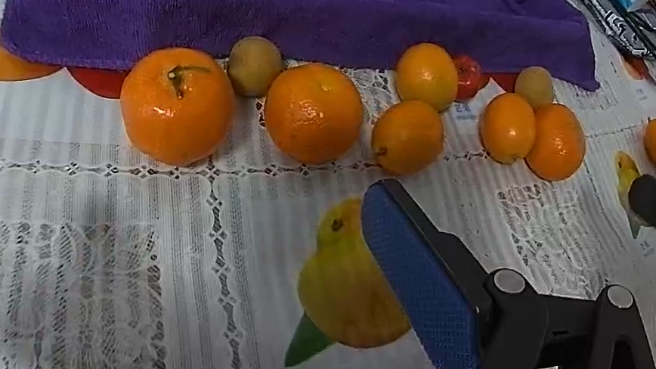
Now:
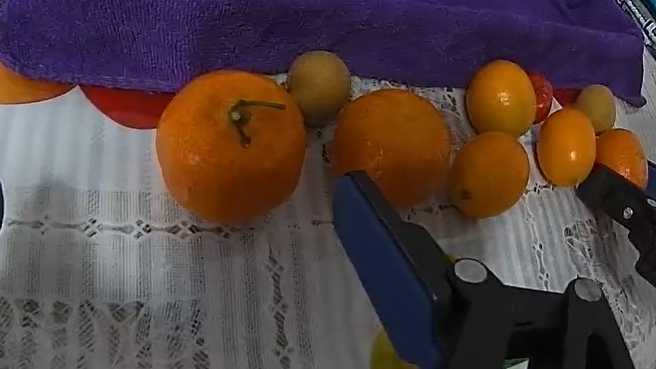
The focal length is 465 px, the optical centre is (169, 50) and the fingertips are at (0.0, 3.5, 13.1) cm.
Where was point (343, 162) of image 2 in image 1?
[273, 125]
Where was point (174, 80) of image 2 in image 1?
[138, 60]
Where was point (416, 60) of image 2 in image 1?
[344, 44]
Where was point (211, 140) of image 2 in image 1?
[155, 96]
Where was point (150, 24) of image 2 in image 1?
[117, 17]
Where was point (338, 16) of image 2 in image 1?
[266, 7]
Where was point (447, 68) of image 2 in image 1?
[376, 52]
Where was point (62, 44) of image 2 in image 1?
[53, 35]
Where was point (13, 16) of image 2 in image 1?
[16, 14]
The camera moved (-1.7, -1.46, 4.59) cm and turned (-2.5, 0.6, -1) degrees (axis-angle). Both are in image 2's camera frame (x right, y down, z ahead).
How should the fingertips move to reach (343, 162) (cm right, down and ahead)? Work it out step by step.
Match in image 1: (273, 125)
Lens distortion: too large to triangulate
Depth by eye ≈ 13.7 cm
Right of the camera ≈ 5.5 cm
Down from the camera ≈ 3.6 cm
Offset = (right, down, depth) − fingertips = (5.5, 3.6, 13.7) − (0.0, 3.5, 13.1) = (5.5, 0.1, 0.6) cm
Between the fingers? no
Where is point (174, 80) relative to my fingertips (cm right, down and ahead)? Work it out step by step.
Match in image 1: (138, 60)
Lens distortion: small
With the camera's turn undone = (138, 60) rotated by (2.5, -0.6, 1) degrees = (133, 39)
Shift in x = 133 − 174 = -41 px
Pixels from centre = 133 − 169 = -36 px
Depth = (focal length × move right − pixels from centre × move ahead) / shift = (465 × (-1.7) − (-36) × 4.59) / (-41) = (-790.5 − (-165.24)) / (-41) = -625.26 / (-41) = 15.3 cm
Right of the camera = (x − centre x) × depth / focal length = (174 − 169) × 15.3 / 465 = 0.2 cm
Down from the camera = (y − centre y) × depth / focal length = (80 − 50) × 15.3 / 465 = 1.0 cm
Offset = (right, down, depth) − fingertips = (0.2, 1.0, 15.3) − (0.0, 3.5, 13.1) = (0.2, -2.5, 2.2) cm
Between the fingers? no
